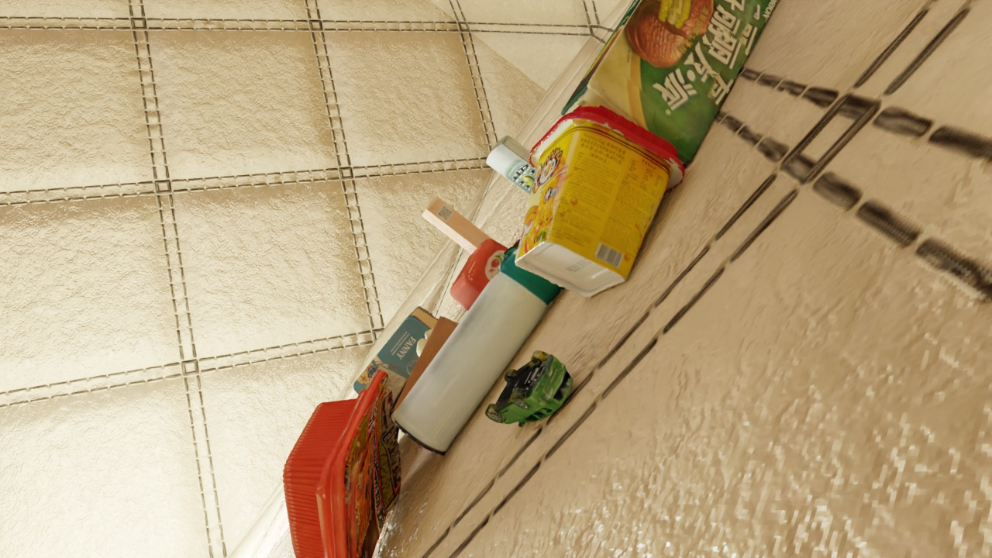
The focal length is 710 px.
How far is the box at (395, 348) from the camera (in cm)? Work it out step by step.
Edges: (424, 309), (357, 393)
True size ≈ 16.5 cm
Size in pixels = √((424 - 357)² + (393 - 309)²) = 107 px
Distance from the camera = focal length × true size / size in pixels = 710 × 16.5 / 107 = 109.5 cm
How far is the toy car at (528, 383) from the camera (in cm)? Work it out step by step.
Edges: (492, 420), (564, 365)
True size ≈ 6.9 cm
Size in pixels = √((564 - 492)² + (420 - 365)²) = 91 px
Distance from the camera = focal length × true size / size in pixels = 710 × 6.9 / 91 = 53.8 cm
